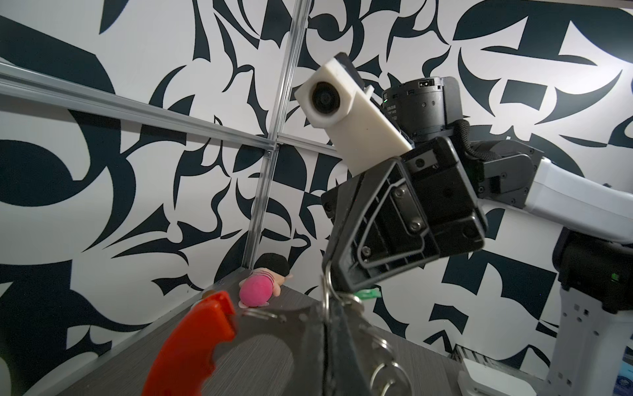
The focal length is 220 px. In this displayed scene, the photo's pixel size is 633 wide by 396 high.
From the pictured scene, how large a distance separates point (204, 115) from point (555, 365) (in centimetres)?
76.9

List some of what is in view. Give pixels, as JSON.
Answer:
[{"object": "keys", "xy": [368, 294]}]

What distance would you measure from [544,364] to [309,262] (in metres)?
0.723

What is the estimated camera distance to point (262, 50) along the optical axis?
2.043 ft

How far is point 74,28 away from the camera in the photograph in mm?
280

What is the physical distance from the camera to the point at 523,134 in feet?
1.985

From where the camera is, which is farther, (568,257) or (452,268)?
(452,268)

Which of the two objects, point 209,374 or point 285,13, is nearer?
point 209,374

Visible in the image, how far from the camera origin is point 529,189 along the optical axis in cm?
22.6

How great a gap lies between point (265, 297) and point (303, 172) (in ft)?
1.259

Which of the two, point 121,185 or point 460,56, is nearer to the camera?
point 121,185

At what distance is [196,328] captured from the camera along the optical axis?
9.9 cm

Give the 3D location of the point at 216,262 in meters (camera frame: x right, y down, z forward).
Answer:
(-0.331, 0.207, 0.673)

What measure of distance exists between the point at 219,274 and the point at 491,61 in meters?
0.994

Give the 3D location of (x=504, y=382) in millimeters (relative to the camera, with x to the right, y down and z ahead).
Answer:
(412, 414, 507)

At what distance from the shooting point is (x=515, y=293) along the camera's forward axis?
628 mm

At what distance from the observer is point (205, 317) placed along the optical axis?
99mm

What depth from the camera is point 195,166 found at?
519 millimetres
